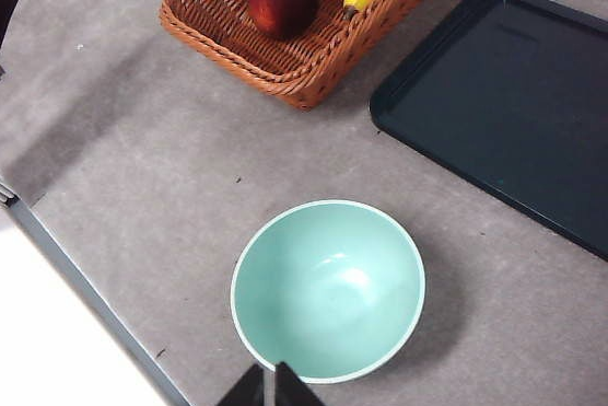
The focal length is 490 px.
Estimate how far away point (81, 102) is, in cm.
52.8
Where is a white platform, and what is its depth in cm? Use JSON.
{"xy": [19, 373], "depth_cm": 40.9}
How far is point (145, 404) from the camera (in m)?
0.365
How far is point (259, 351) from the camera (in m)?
0.317
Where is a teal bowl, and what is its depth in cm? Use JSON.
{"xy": [329, 287], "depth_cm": 35.8}
